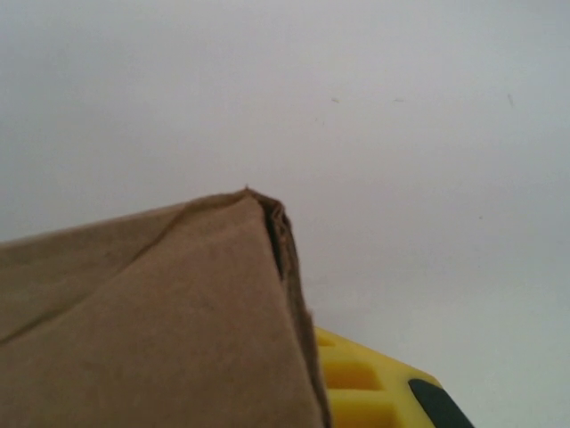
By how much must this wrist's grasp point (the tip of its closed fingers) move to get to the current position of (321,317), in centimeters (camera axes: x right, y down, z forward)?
(1.9, 2.3, 10.2)

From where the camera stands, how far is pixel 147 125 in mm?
209

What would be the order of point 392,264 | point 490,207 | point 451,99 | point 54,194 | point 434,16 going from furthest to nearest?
point 434,16 → point 451,99 → point 490,207 → point 392,264 → point 54,194

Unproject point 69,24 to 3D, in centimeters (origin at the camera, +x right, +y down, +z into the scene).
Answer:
(-13.8, -12.0, 21.9)

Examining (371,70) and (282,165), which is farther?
(371,70)

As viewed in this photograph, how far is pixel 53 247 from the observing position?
0.568 feet

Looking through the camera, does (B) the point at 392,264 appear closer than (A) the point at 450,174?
Yes

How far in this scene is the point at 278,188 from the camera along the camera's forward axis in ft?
0.70

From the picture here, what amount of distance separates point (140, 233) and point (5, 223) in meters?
0.07

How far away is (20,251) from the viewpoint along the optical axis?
0.557 ft

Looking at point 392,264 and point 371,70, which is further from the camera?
point 371,70

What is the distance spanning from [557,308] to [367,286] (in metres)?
0.14

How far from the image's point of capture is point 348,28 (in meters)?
0.27

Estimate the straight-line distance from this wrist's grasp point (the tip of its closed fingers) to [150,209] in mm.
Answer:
132

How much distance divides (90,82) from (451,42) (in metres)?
0.28

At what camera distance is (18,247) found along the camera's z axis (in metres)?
0.17

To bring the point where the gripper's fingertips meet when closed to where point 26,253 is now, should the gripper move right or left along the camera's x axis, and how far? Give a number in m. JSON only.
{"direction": "left", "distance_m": 0.130}

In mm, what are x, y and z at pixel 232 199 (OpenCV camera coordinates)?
(-32, -8, 204)

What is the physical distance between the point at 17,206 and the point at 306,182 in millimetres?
159

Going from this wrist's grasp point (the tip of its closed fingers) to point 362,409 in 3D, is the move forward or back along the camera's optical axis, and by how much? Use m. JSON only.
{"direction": "back", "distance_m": 0.035}

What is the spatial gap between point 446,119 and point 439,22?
100mm

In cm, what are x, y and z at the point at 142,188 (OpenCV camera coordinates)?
(-8.2, -1.4, 19.7)

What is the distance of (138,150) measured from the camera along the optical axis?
0.20 meters

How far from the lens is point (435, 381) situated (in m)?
0.18

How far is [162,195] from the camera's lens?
19.8 cm

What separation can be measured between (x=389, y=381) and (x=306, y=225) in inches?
5.91

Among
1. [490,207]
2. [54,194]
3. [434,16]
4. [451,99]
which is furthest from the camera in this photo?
[434,16]
